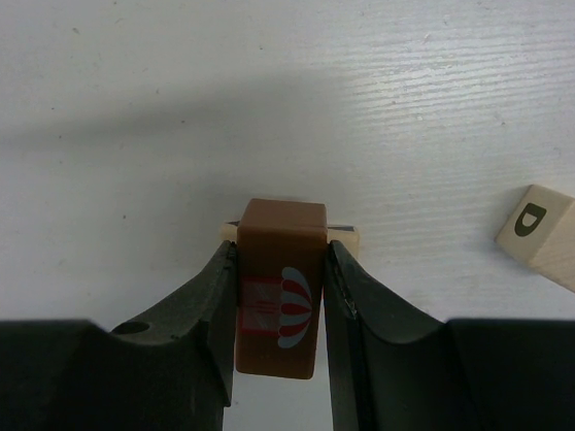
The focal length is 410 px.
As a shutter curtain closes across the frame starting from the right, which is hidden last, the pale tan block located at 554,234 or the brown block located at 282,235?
the brown block
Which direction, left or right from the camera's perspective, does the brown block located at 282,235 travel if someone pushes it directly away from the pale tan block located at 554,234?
left
